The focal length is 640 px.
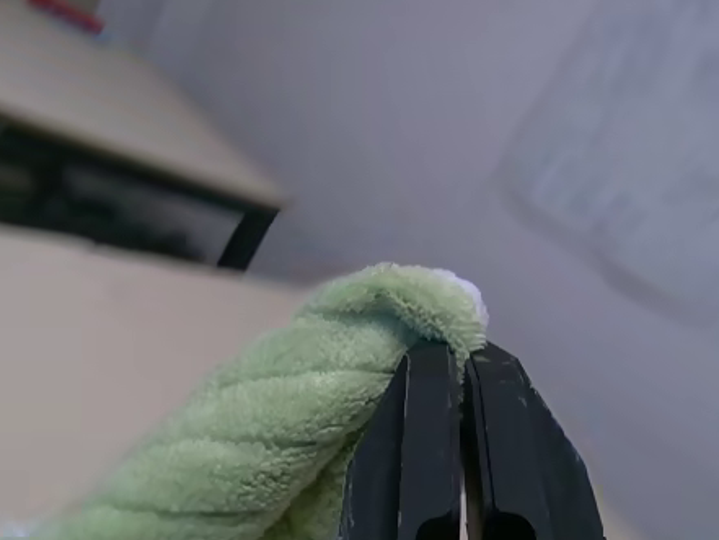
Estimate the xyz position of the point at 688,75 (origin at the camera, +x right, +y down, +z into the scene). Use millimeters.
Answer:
(580, -341, 1112)

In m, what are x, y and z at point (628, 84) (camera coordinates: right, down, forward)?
(0.499, -0.344, 1.178)

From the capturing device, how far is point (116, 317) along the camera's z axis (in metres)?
0.679

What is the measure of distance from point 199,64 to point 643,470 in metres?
1.707

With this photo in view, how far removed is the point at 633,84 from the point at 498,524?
125.2 centimetres

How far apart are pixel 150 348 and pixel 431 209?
0.871m

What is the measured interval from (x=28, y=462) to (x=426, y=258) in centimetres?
105.7

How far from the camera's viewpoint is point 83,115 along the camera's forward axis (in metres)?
1.248

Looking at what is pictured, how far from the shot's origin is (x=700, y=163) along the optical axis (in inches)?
42.34

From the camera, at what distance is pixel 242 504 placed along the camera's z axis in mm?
123

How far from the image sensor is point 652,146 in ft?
3.708

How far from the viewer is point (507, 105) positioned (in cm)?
133.4

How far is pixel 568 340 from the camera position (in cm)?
117.4

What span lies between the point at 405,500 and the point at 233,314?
2.616ft

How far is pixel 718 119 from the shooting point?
106.8cm

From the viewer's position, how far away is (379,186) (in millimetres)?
1528

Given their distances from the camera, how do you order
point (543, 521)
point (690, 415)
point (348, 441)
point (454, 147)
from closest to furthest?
point (543, 521) → point (348, 441) → point (690, 415) → point (454, 147)

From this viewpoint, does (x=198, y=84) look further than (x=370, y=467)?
Yes

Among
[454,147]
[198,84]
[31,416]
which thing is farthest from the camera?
[198,84]

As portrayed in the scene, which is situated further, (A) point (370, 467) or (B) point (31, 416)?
(B) point (31, 416)

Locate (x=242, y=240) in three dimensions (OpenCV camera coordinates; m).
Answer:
(-0.280, -0.068, 1.562)

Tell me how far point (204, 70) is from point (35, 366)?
165.7 cm

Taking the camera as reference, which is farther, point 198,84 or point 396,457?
point 198,84
